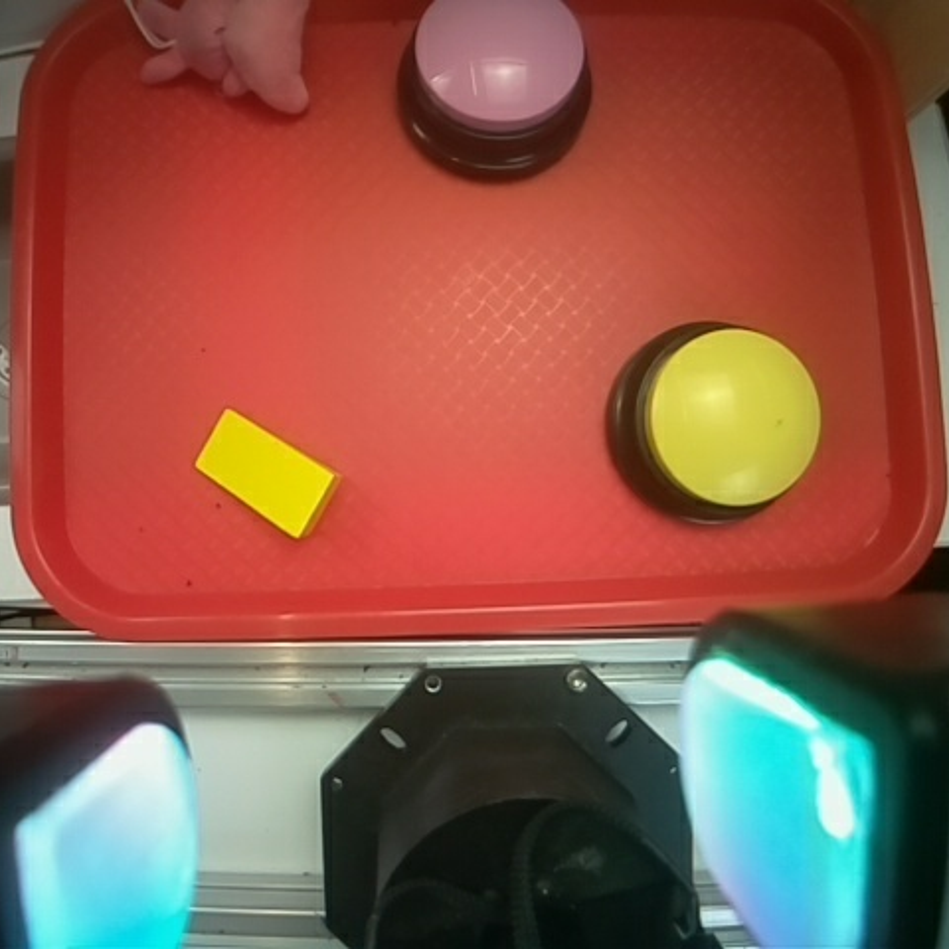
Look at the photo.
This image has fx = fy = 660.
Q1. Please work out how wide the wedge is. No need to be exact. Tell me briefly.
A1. About 36 mm.

